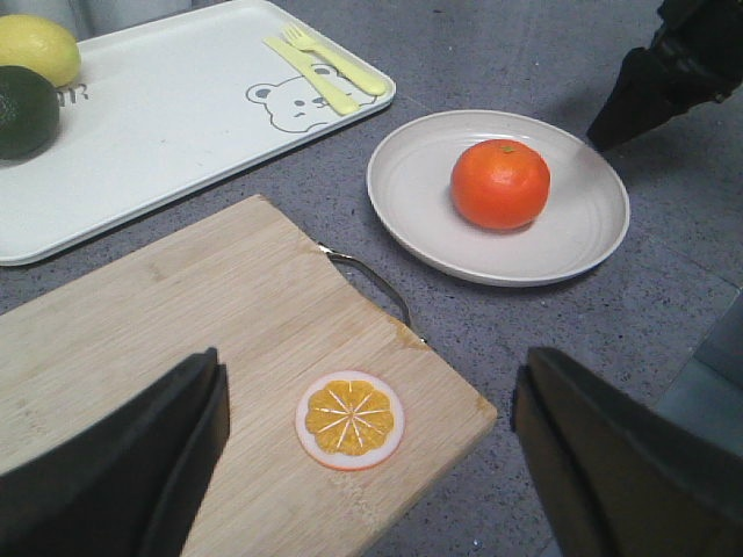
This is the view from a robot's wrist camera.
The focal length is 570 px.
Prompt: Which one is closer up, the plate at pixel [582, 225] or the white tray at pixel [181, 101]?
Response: the plate

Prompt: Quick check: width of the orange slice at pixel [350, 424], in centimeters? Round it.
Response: around 6 centimeters

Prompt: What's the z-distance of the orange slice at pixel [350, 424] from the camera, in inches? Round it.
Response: around 12 inches

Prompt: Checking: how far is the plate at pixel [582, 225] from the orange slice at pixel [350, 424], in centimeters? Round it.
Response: around 25 centimeters

